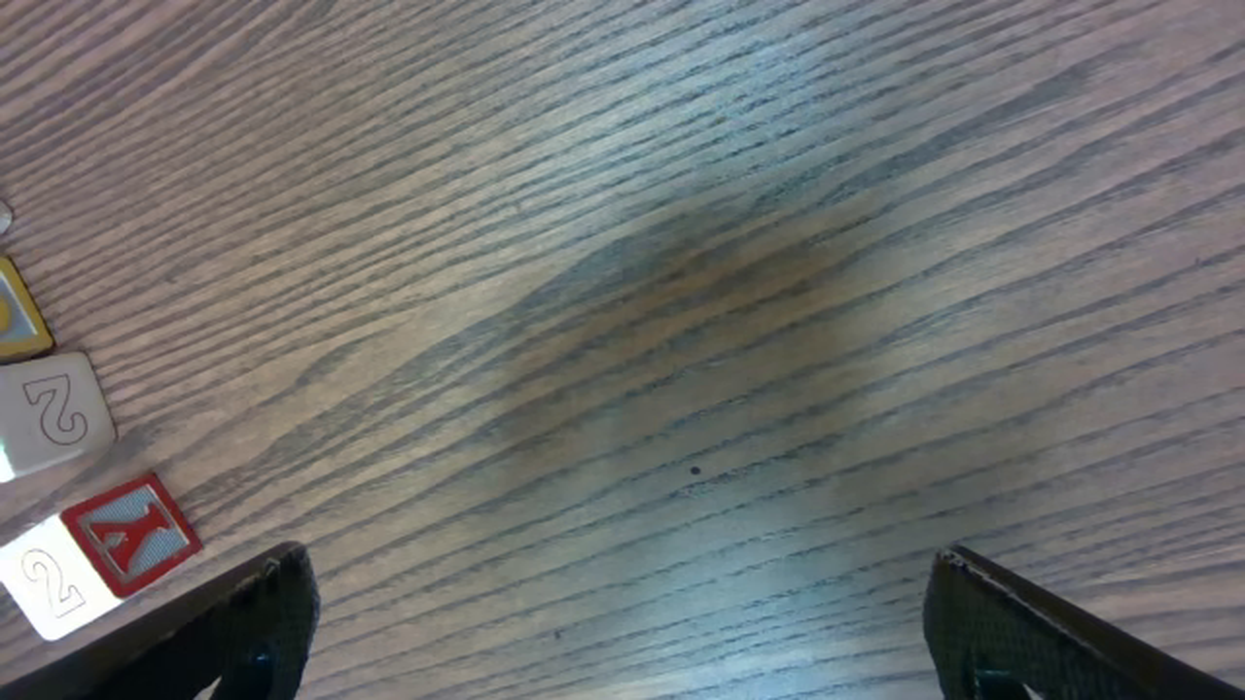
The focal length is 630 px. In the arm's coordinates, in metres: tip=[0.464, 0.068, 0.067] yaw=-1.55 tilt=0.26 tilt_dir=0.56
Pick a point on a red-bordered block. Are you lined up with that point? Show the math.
Red-bordered block: pixel (127, 525)
Going straight down, the gripper lands at: (656, 425)
Offset right in the image ≈ -0.153 m
Offset up in the image ≈ -0.035 m
Image right, in the arm's axes = (cos(yaw), sin(yaw)) = (cos(-1.55), sin(-1.55)) = (0.021, -1.000)
Image up, in the arm's axes = (-sin(yaw), cos(yaw)) = (1.000, 0.021)
Move = offset right * image right + offset up * image up = -0.153 * (0.021, -1.000) + (-0.035) * (1.000, 0.021) = (-0.038, 0.152) m
New position = tip + move = (0.464, 0.068) + (-0.038, 0.152) = (0.426, 0.220) m
Length of the move = sqrt((-0.038)^2 + 0.152^2) = 0.157 m
Lined up (within 0.02 m)? 0.157 >= 0.02, so no
